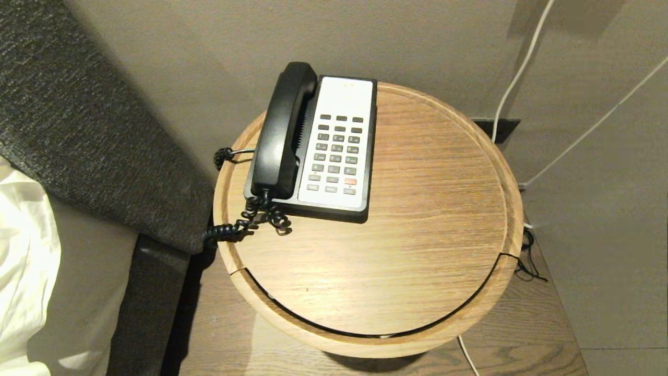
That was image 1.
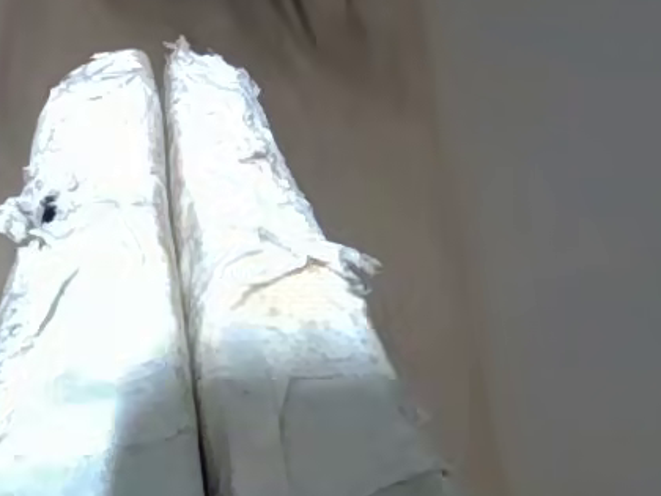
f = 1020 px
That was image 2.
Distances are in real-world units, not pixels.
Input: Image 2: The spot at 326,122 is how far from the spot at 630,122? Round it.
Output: Roughly 24 centimetres in a straight line.
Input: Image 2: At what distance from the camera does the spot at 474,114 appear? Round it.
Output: 74 centimetres, roughly.
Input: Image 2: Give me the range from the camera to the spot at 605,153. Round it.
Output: About 60 centimetres from the camera.
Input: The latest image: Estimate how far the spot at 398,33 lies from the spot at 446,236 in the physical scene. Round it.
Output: approx 15 centimetres
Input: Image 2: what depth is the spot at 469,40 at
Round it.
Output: The camera is 75 centimetres from the spot at 469,40.
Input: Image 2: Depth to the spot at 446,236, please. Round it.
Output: Roughly 77 centimetres from the viewpoint.
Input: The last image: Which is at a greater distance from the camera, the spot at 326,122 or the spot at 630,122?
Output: The spot at 326,122 is more distant.
